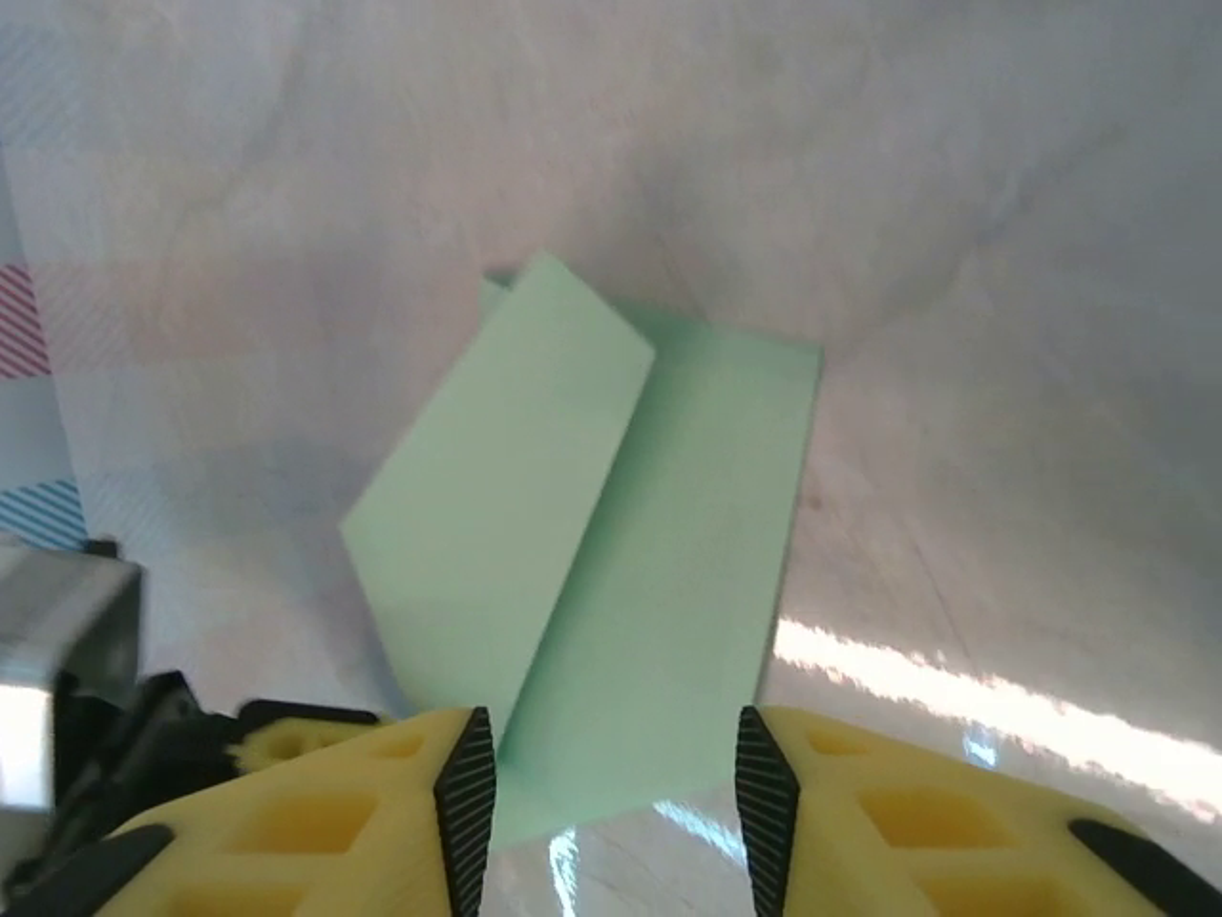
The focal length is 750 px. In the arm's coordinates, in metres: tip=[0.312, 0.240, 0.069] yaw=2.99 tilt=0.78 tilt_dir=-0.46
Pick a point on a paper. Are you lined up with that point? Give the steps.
Paper: at (659, 631)
Where the gripper would land, going straight down: (839, 597)
Offset right in the picture ≈ -0.041 m
Offset up in the picture ≈ -0.020 m
Picture right, in the arm's axes = (cos(yaw), sin(yaw)) = (cos(2.99), sin(2.99)) = (-0.989, 0.151)
Picture up, in the arm's axes = (-sin(yaw), cos(yaw)) = (-0.151, -0.989)
Move = offset right * picture right + offset up * picture up = -0.041 * (-0.989, 0.151) + (-0.020) * (-0.151, -0.989) = (0.044, 0.014) m
Target = tip + move = (0.312, 0.240) + (0.044, 0.014) = (0.356, 0.254) m
Distance to move = sqrt(0.044^2 + 0.014^2) = 0.046 m
Lined up (within 0.02 m)? 0.046 >= 0.02, so no
